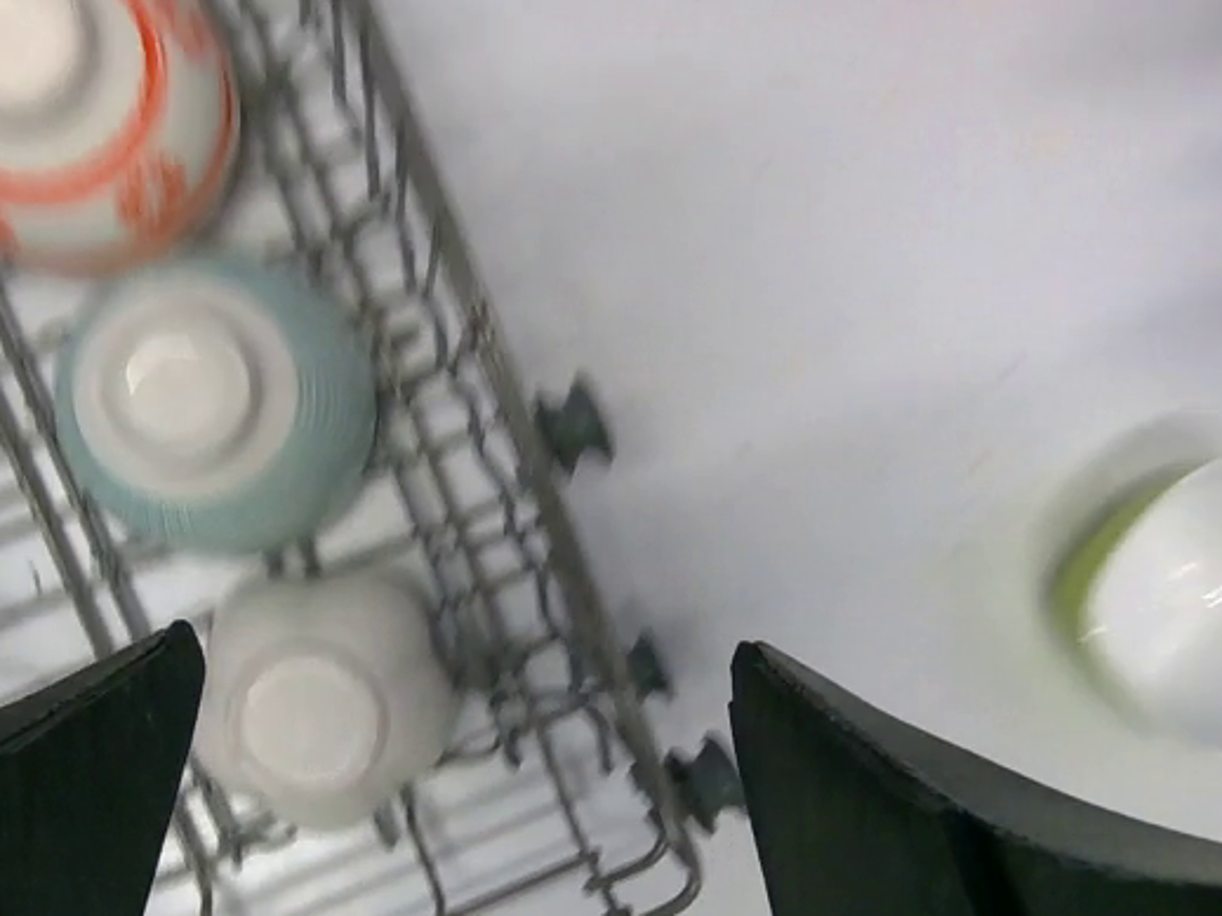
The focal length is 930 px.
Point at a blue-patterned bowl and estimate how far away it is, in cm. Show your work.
Position in the image: (213, 382)
Endpoints: (55, 403), (375, 403)
Size in the image = 375 − 55 = 320 px
Actual size ≈ 10.4 cm
Depth = focal length × actual size ÷ size in the image = 930 × 10.4 ÷ 320 = 30.2 cm
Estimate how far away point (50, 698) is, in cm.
11.2
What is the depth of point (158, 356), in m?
0.28
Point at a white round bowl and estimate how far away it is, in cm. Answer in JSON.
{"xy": [67, 107], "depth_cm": 27.1}
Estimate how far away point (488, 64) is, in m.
0.35
